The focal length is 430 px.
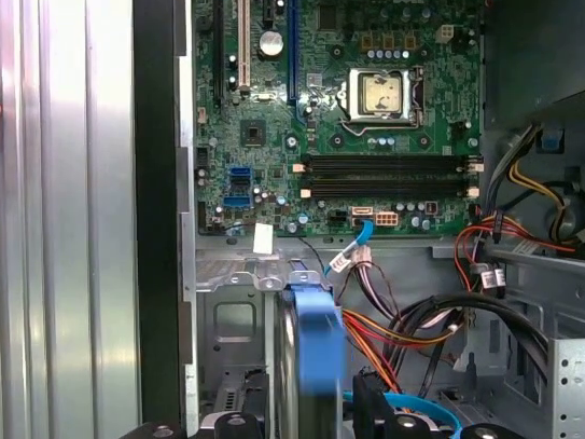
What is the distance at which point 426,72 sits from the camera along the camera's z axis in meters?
0.374

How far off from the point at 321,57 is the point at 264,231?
0.163 m

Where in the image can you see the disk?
(315, 342)

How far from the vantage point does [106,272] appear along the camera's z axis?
14.77 inches

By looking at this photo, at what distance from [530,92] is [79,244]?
39.0cm

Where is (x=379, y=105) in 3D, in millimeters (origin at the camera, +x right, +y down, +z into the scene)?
(74, -97, 367)

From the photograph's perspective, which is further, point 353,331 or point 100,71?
point 100,71

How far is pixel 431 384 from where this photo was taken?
39.4 cm

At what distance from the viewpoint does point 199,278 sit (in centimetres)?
24.0

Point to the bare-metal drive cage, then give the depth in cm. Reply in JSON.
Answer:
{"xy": [226, 332], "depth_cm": 38.0}

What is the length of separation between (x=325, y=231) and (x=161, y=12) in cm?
21.9

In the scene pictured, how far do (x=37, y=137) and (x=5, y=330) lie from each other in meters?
0.174

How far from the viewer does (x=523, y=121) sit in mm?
358

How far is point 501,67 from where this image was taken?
36.4 cm

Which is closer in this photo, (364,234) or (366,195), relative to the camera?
(364,234)

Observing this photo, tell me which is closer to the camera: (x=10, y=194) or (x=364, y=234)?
(x=364, y=234)

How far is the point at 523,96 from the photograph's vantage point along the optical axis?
332 millimetres

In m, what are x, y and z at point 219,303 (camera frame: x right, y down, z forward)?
(-0.066, 0.075, 0.379)

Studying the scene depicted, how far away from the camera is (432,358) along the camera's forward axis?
388 millimetres
